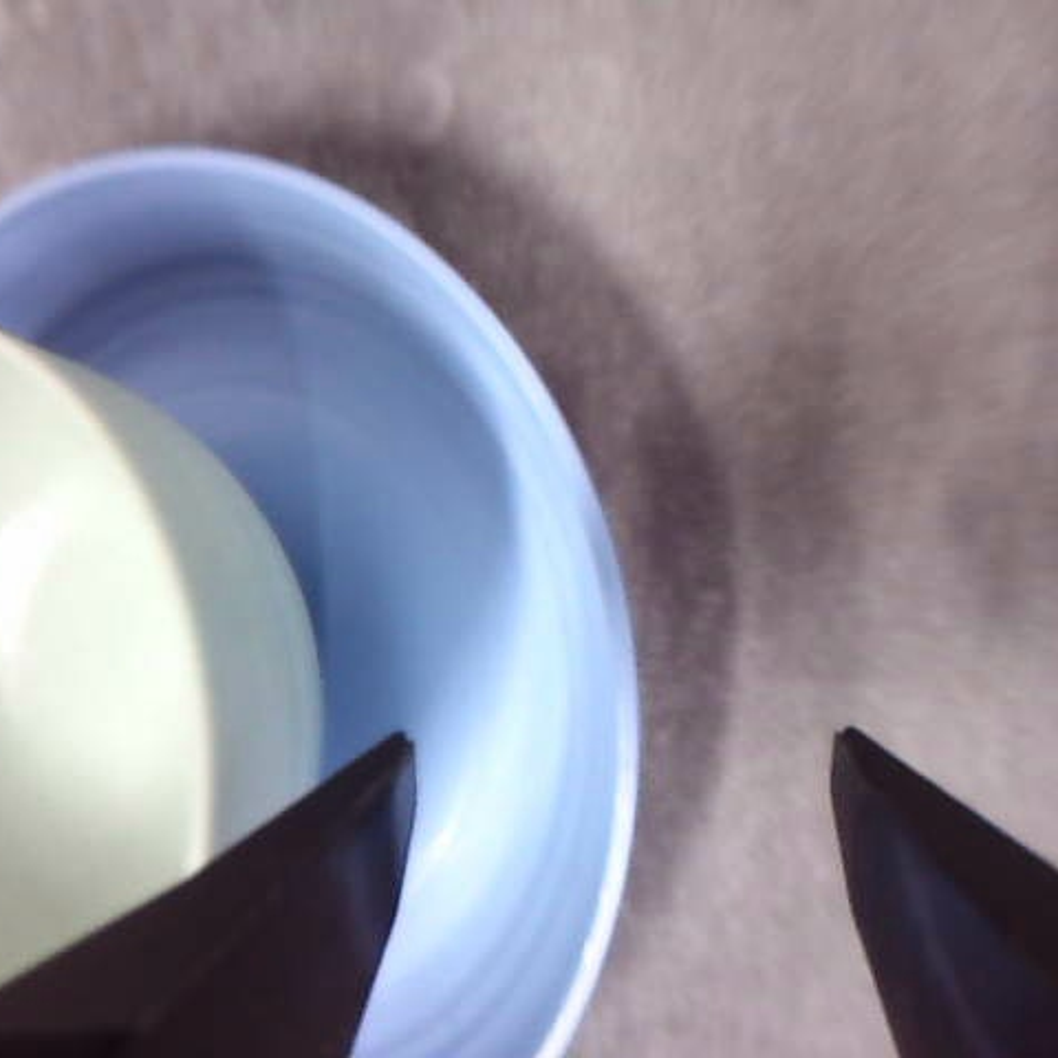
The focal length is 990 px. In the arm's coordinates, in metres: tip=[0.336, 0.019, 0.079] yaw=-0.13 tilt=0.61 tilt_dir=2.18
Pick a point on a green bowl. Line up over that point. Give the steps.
Green bowl: pixel (54, 660)
Going straight down, the gripper lands at: (752, 717)
Gap right in the image ~ -0.145 m
Gap up in the image ~ 0.005 m
Image right, in the arm's axes = (cos(yaw), sin(yaw)) = (cos(-0.13), sin(-0.13)) = (0.992, -0.130)
Image up, in the arm's axes = (-sin(yaw), cos(yaw)) = (0.130, 0.992)
Move = gap right * image right + gap up * image up = -0.145 * (0.992, -0.130) + 0.005 * (0.130, 0.992) = (-0.143, 0.024) m
Goal = tip + move = (0.336, 0.019) + (-0.143, 0.024) = (0.193, 0.043) m
Distance to move = sqrt((-0.143)**2 + 0.024**2) = 0.145 m
Lined up already (within 0.02 m)? 0.145 >= 0.02, so no
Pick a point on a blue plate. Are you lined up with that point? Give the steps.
Blue plate: pixel (494, 552)
Going straight down, the gripper lands at: (752, 717)
Gap right in the image ~ -0.050 m
Gap up in the image ~ 0.029 m
Image right, in the arm's axes = (cos(yaw), sin(yaw)) = (cos(-0.13), sin(-0.13)) = (0.992, -0.130)
Image up, in the arm's axes = (-sin(yaw), cos(yaw)) = (0.130, 0.992)
Move = gap right * image right + gap up * image up = -0.050 * (0.992, -0.130) + 0.029 * (0.130, 0.992) = (-0.046, 0.035) m
Goal = tip + move = (0.336, 0.019) + (-0.046, 0.035) = (0.290, 0.054) m
Distance to move = sqrt((-0.046)**2 + 0.035**2) = 0.058 m
Lined up (within 0.02 m)? 0.058 >= 0.02, so no
